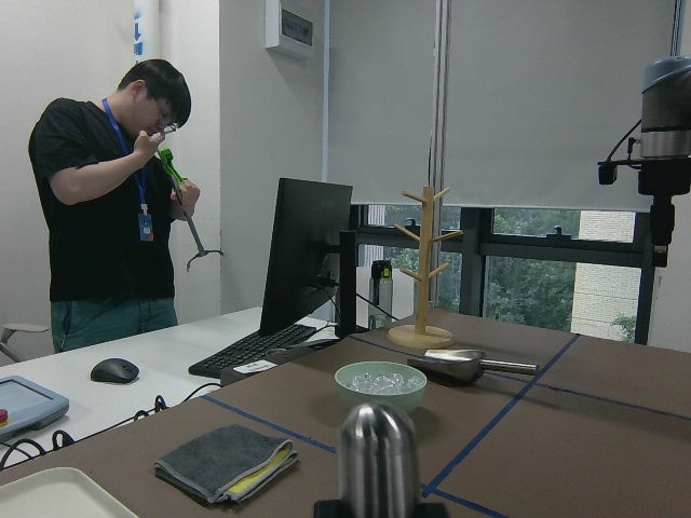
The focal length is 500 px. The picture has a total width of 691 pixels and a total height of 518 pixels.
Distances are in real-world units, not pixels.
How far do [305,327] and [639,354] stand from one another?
89.1 centimetres

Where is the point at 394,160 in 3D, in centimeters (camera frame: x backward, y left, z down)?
(-280.6, -27.1, -56.9)

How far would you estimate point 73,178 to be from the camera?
133.8cm

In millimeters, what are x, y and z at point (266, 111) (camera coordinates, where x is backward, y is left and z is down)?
(-2615, 416, -783)

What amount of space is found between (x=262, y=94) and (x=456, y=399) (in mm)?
2173

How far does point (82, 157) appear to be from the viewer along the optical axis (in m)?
1.38

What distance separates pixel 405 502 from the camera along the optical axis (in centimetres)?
14.4

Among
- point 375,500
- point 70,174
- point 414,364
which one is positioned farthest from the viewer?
point 70,174

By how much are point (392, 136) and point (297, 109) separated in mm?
551

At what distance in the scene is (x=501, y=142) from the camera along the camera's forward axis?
2.50m

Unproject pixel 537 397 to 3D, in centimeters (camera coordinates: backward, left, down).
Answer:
(-82.1, -31.2, 22.2)

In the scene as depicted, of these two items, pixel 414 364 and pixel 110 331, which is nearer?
pixel 414 364

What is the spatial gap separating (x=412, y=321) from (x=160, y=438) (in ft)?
2.56

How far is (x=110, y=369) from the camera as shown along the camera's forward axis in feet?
3.66

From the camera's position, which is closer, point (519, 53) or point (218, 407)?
point (218, 407)

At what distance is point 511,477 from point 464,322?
0.74 meters

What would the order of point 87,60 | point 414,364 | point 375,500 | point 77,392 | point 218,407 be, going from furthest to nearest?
point 87,60
point 77,392
point 414,364
point 218,407
point 375,500

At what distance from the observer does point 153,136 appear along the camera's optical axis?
1485mm

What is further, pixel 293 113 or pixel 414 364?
pixel 293 113

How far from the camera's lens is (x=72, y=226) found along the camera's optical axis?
4.653 feet

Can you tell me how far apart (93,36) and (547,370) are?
2690 millimetres

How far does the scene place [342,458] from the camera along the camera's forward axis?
0.511 ft

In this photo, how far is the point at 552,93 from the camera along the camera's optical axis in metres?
2.36
